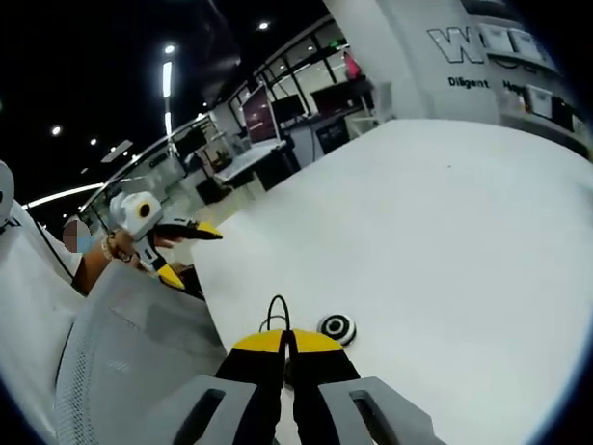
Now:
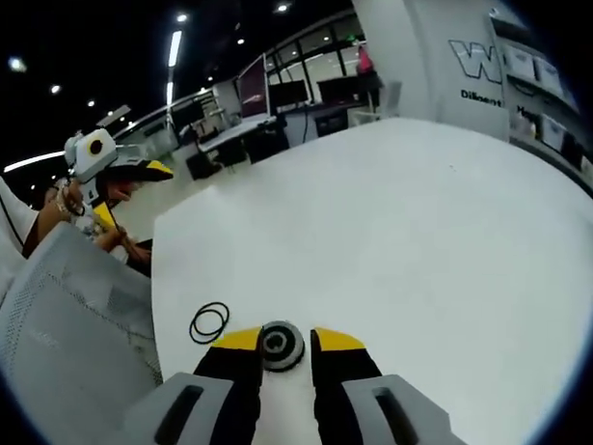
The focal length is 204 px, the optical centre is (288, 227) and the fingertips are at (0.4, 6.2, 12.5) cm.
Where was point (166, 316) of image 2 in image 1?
[231, 330]
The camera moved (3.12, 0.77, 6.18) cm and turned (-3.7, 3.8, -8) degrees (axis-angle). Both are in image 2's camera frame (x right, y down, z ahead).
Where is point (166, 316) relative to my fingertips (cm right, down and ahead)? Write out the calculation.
In image 1: (231, 330)
Lens distortion: too large to triangulate
Depth: about 20.3 cm
Right of the camera: about -15.1 cm
Down from the camera: about 11.0 cm
From the fingertips = (right, down, depth) - fingertips = (-15.1, 11.0, 20.3) - (0.4, 6.2, 12.5) = (-15.5, 4.8, 7.8) cm
Would the fingertips close on that exact spot? no
